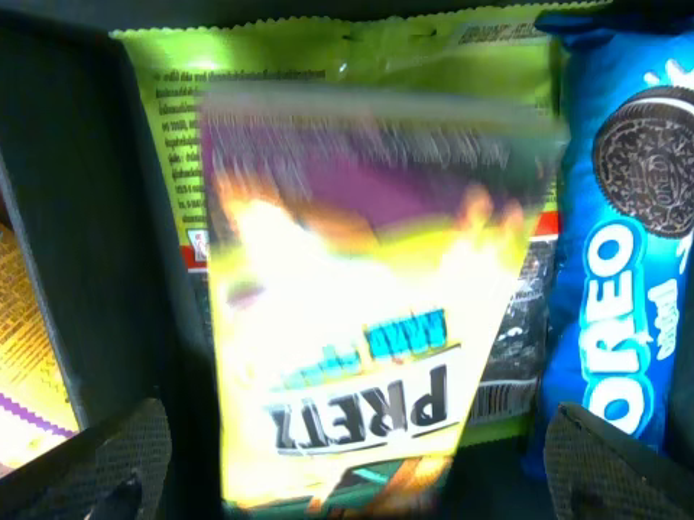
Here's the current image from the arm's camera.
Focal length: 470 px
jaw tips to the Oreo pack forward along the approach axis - 6.9 centimetres
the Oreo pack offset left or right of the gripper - 8.0 centimetres to the right
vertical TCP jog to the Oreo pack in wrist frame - 6.4 centimetres up
